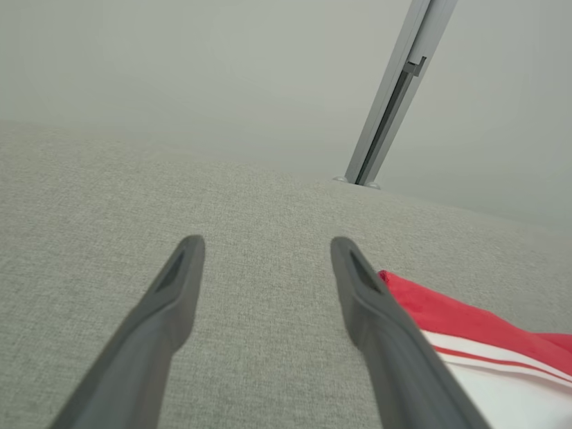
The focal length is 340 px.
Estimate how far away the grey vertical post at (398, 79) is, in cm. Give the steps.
Real size ≈ 7.2 cm
Opposite edges: (384, 73), (417, 88)
Apparent size = sqrt((417 - 384)^2 + (88 - 73)^2) = 36 px
Depth = focal length * real size / apparent size = 340 * 7.2 / 36 = 68.0 cm
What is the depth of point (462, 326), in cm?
23.4
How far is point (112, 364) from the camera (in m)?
0.06
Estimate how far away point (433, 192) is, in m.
0.77
